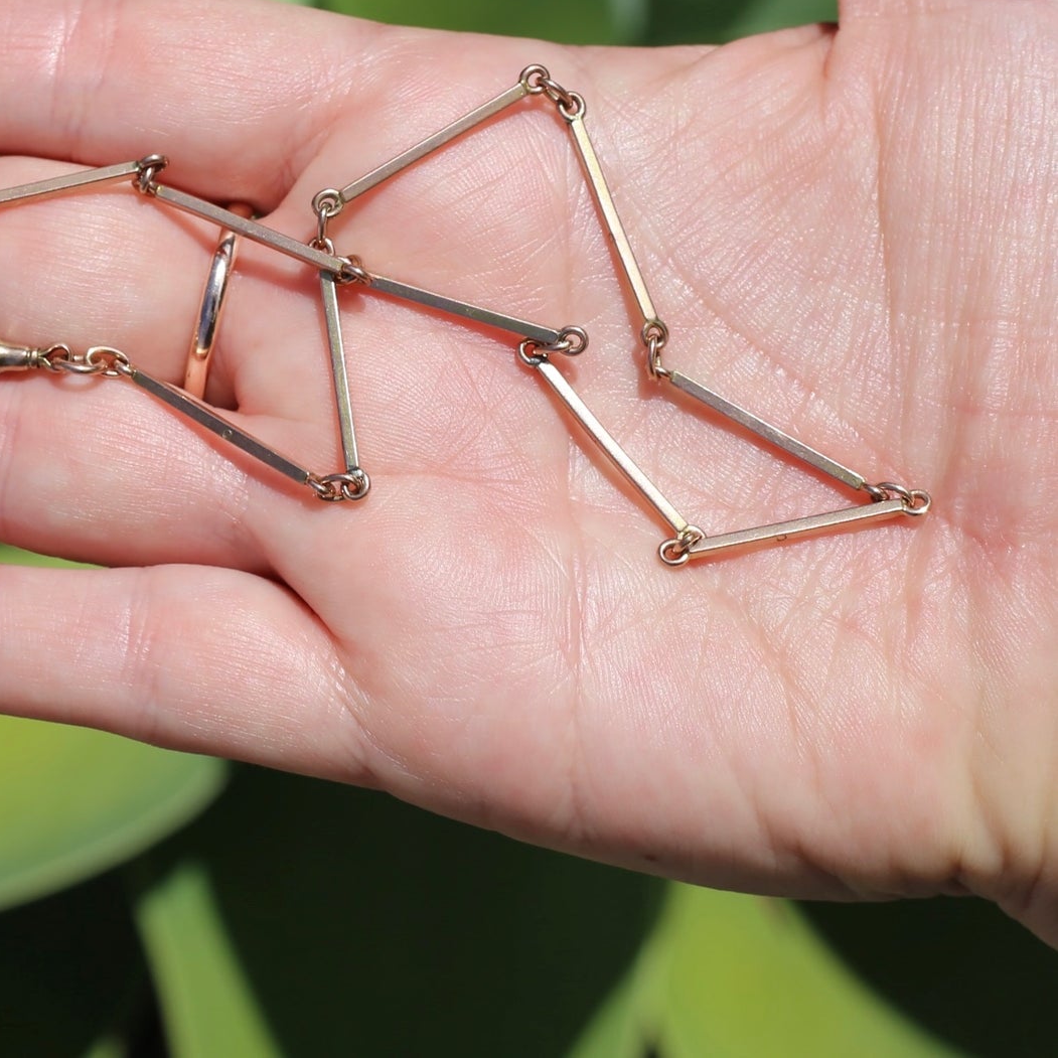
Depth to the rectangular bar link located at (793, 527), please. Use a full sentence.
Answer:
The photo places the rectangular bar link located at (793, 527) at a depth of 7.6 inches.
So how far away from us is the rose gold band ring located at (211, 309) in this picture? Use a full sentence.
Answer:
The camera's distance to the rose gold band ring located at (211, 309) comes out to 8.1 inches.
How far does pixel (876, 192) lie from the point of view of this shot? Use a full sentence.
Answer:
Along the camera's viewing axis, pixel (876, 192) is 7.8 inches out.
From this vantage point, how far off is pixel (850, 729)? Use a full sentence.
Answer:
From where the picture was taken, pixel (850, 729) is about 7.2 inches away.
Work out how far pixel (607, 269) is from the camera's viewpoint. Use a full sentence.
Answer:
The camera's distance to pixel (607, 269) comes out to 8.2 inches.
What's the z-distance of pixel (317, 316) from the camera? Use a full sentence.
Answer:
Pixel (317, 316) has a depth from the camera of 8.2 inches.
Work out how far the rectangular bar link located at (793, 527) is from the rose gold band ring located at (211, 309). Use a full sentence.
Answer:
The real-world distance between the rectangular bar link located at (793, 527) and the rose gold band ring located at (211, 309) is approximately 2.4 inches.
